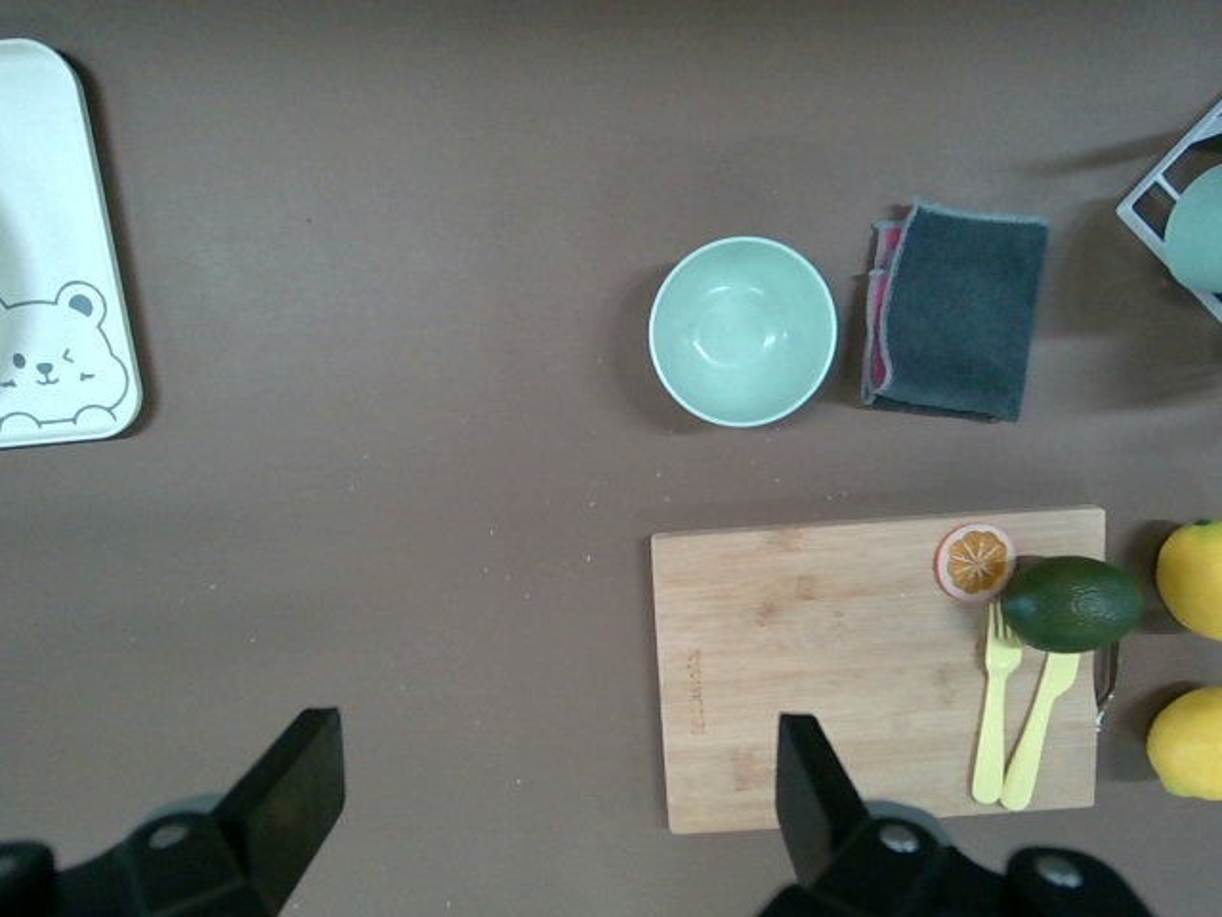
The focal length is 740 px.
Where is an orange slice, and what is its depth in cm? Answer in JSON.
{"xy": [974, 564], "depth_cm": 53.2}
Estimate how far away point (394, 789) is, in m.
0.584
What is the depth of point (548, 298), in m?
0.523
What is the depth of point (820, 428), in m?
0.536
